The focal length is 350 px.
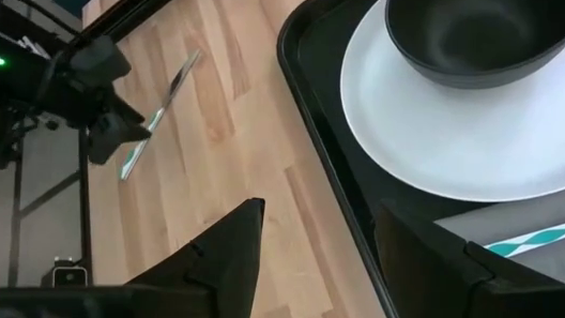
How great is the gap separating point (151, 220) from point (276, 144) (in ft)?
0.672

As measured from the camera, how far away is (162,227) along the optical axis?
0.460 m

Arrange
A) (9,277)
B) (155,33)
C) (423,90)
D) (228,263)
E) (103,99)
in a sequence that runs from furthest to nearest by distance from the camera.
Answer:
(9,277)
(155,33)
(103,99)
(423,90)
(228,263)

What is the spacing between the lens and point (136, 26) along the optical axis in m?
0.649

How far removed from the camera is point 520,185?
0.899 feet

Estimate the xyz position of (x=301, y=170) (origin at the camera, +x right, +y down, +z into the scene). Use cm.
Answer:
(2.1, 1.3, 38.9)

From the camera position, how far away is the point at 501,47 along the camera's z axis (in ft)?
1.000

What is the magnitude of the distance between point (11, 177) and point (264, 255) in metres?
2.804

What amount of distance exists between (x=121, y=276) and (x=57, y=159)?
218.3 cm

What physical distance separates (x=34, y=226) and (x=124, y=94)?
6.693 ft

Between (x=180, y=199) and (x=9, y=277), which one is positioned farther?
(x=9, y=277)

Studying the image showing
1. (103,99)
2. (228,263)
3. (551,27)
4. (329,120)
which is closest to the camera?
(228,263)

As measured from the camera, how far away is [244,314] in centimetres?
8.1

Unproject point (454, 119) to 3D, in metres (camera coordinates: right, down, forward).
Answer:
(0.162, -0.037, 0.322)

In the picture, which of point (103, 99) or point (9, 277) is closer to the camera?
point (103, 99)

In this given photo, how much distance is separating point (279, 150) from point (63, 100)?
0.825 feet

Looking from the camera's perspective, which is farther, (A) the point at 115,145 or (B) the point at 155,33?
(B) the point at 155,33

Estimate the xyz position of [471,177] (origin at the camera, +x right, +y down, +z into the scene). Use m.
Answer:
(0.165, 0.016, 0.297)

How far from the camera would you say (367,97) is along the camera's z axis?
1.208 ft

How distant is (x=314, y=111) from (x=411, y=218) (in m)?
0.311

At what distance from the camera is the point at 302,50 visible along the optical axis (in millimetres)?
443

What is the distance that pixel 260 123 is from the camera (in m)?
0.439

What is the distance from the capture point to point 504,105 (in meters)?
0.304
